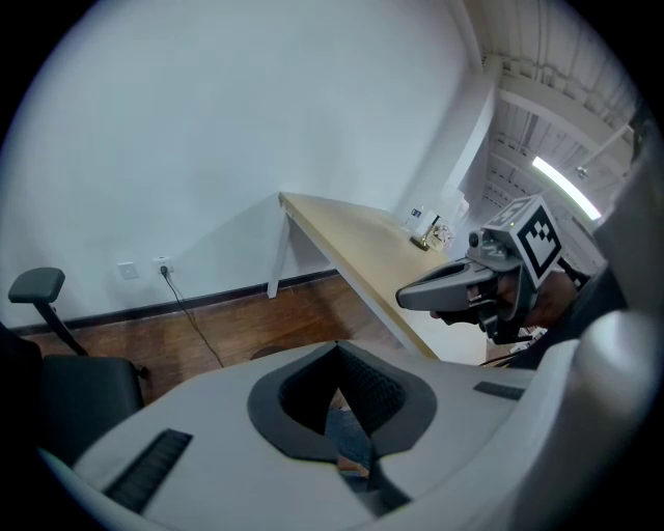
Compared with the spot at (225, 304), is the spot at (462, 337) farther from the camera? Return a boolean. False
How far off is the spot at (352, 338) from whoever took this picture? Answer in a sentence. The z-distance from the camera to the spot at (352, 338) is 1.079 metres.
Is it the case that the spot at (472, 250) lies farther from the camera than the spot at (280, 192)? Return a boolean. False
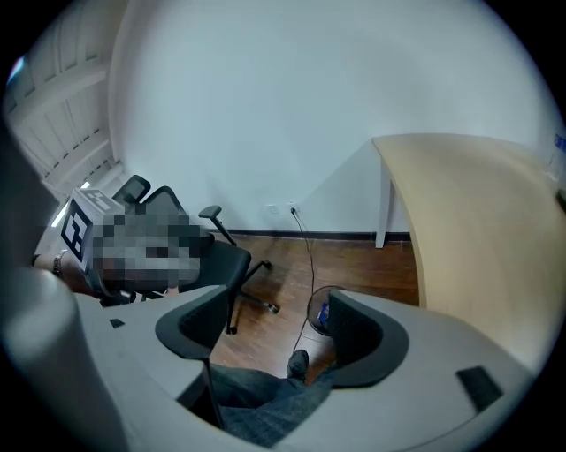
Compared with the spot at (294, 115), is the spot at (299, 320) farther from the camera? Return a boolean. True
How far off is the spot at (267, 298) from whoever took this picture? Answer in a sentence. The z-distance from the camera to the spot at (267, 298) is 0.939 metres.
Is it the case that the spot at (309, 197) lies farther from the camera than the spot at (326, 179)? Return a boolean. True
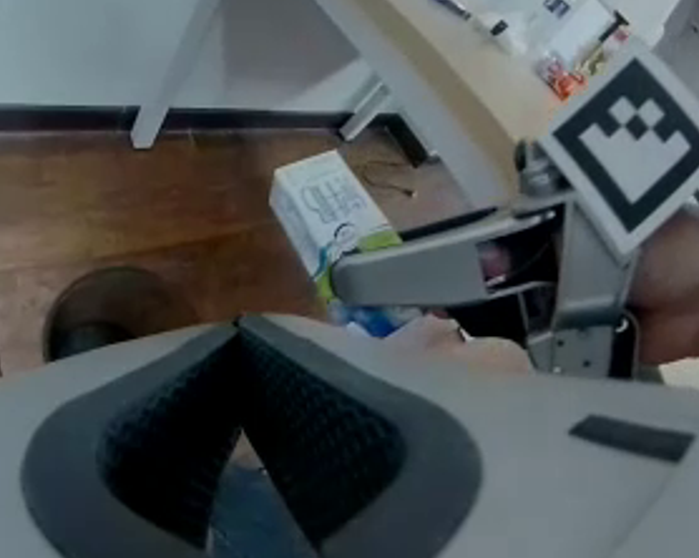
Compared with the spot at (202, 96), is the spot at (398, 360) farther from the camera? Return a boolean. False
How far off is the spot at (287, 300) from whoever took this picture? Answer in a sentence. The z-distance from the camera to the spot at (287, 300) is 1.035 metres.
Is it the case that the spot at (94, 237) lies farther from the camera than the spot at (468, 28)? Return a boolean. True
